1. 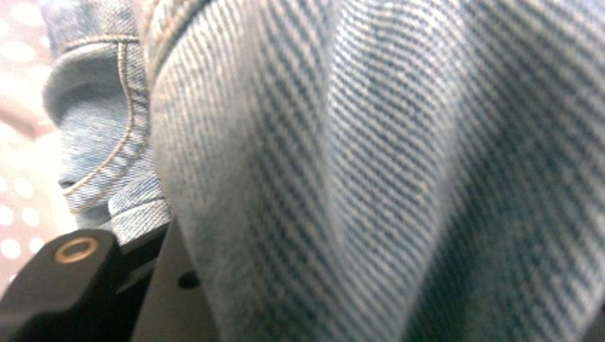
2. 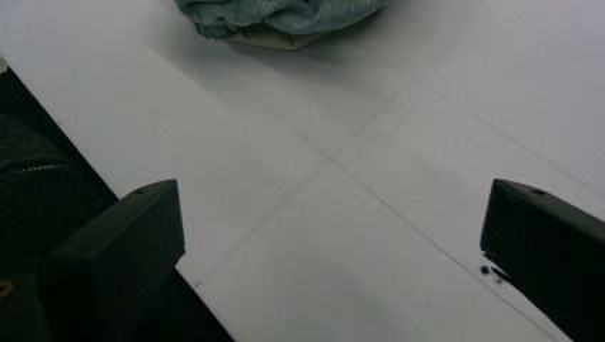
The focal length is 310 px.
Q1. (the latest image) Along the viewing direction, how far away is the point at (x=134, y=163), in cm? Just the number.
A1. 19.9

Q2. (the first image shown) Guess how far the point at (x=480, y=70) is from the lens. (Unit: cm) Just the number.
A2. 4.6

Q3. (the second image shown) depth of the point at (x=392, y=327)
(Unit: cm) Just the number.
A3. 15.5

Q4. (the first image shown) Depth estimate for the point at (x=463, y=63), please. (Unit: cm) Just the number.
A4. 4.6

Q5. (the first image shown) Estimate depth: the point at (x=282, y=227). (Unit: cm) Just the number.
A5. 4.5

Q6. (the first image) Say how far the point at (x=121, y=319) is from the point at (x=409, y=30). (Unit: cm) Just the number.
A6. 7.4

